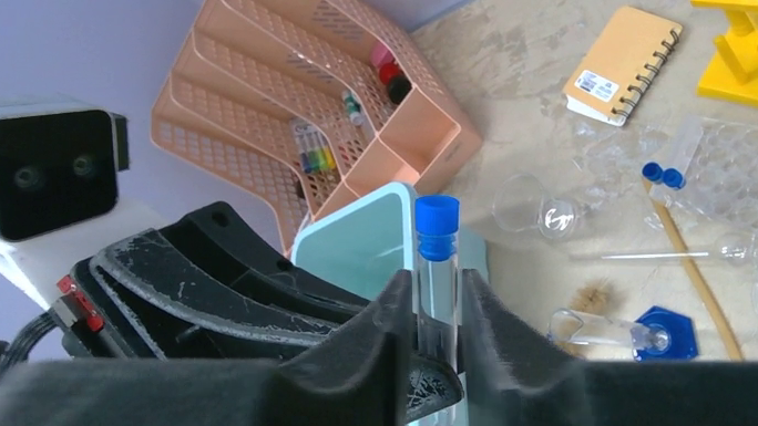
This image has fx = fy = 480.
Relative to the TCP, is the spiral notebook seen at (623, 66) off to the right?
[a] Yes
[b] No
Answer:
a
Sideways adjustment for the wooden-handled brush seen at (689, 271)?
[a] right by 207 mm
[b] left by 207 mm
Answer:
a
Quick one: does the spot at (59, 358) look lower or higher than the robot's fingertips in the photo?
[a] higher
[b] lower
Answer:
b
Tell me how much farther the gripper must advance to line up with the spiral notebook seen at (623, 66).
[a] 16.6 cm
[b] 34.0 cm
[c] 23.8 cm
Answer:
b
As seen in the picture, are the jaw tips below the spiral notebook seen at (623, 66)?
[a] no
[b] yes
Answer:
b
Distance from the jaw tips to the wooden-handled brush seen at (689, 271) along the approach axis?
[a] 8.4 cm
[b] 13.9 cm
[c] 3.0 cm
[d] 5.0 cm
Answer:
b
